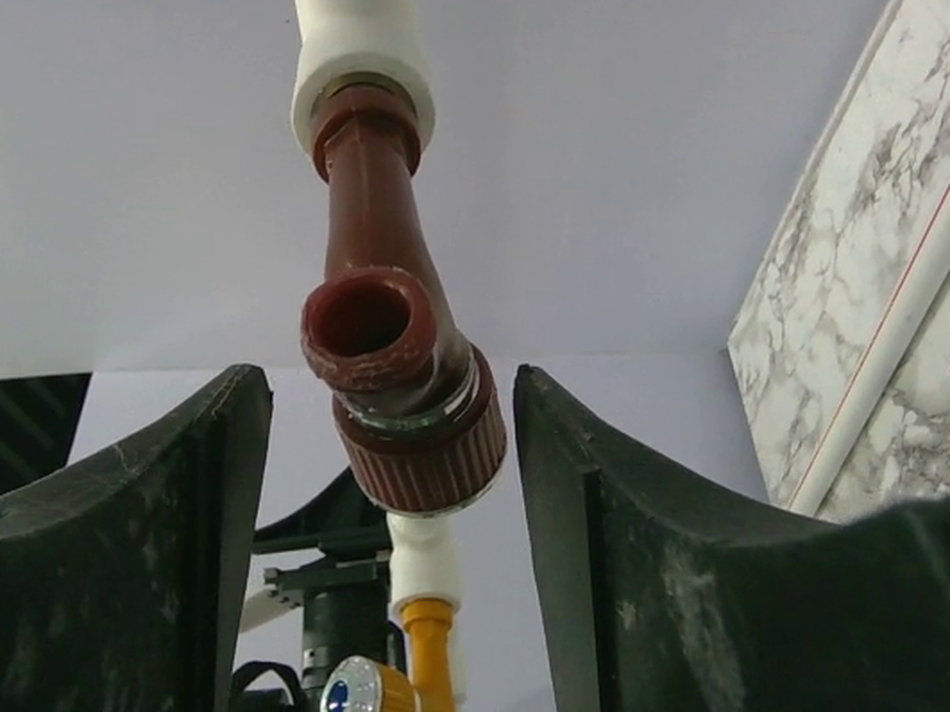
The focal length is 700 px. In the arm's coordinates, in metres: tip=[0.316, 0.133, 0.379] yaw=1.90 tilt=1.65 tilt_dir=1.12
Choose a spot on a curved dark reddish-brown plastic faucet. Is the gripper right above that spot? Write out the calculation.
Curved dark reddish-brown plastic faucet: pixel (421, 428)
Going straight down, the gripper lands: right of the picture
Offset right in the picture ≈ -0.027 m
Offset up in the picture ≈ 0.001 m
Picture right, in the arm's axes = (cos(yaw), sin(yaw)) = (cos(1.90), sin(1.90)) = (-0.323, 0.946)
Picture up, in the arm's axes = (-sin(yaw), cos(yaw)) = (-0.946, -0.323)
Move = offset right · picture right + offset up · picture up = -0.027 · (-0.323, 0.946) + 0.001 · (-0.946, -0.323) = (0.008, -0.026) m
Target = tip + move = (0.316, 0.133) + (0.008, -0.026) = (0.324, 0.107) m
Distance to move = √(0.008² + (-0.026)²) = 0.027 m
Lined up (within 0.02 m)? 0.027 ≥ 0.02, so no
